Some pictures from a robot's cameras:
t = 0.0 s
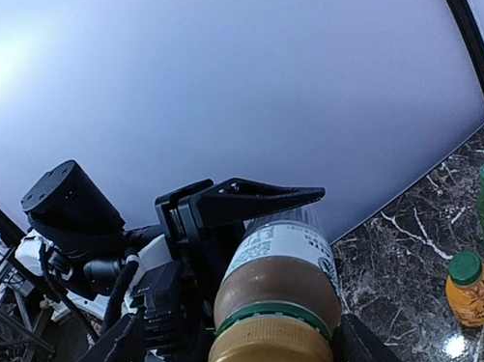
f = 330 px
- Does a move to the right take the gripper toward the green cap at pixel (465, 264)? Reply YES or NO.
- YES.
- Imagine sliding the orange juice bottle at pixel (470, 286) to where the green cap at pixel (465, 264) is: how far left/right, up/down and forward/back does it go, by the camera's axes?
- 0.8 centimetres to the left, 2.6 centimetres up, 0.6 centimetres forward.
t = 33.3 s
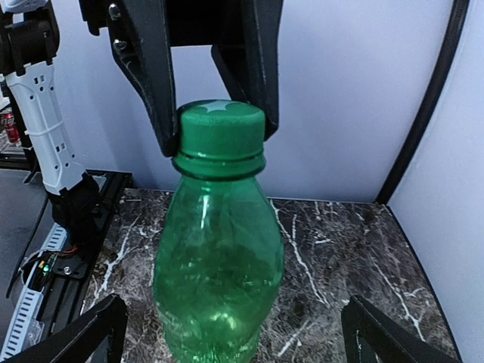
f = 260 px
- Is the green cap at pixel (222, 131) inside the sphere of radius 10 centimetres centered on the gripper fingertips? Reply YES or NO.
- YES.
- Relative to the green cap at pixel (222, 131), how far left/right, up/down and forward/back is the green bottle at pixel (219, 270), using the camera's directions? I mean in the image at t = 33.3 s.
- 0.2 centimetres to the left, 4.3 centimetres down, 1.3 centimetres forward.
